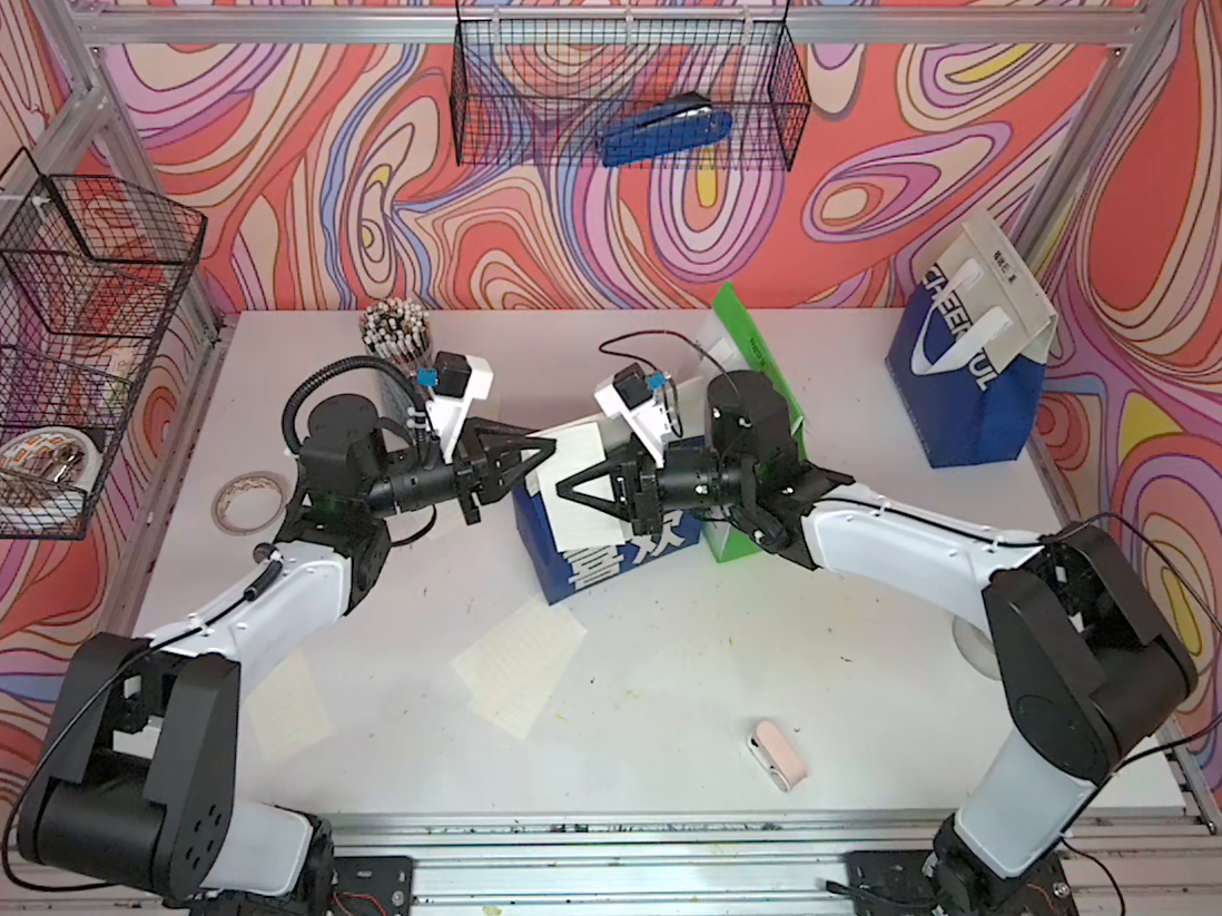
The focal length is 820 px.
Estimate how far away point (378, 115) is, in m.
1.01
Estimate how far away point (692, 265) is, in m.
1.21
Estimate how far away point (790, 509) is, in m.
0.67
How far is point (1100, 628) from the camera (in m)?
0.52
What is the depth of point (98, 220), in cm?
98.4
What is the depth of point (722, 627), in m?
0.92
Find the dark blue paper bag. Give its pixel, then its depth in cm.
(957, 396), 95.8 cm
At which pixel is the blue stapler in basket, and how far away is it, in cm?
(689, 120), 90.1 cm
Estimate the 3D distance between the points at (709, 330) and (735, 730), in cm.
42.8
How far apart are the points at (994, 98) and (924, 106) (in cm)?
8.0
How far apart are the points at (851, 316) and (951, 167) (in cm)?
25.5
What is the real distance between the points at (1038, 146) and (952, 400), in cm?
37.3
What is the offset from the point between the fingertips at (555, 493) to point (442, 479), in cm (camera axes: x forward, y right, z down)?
-7.2, -10.0, -2.2
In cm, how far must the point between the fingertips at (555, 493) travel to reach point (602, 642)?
22.0
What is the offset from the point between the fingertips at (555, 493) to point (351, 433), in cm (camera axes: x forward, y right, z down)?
-13.8, -16.4, -6.5
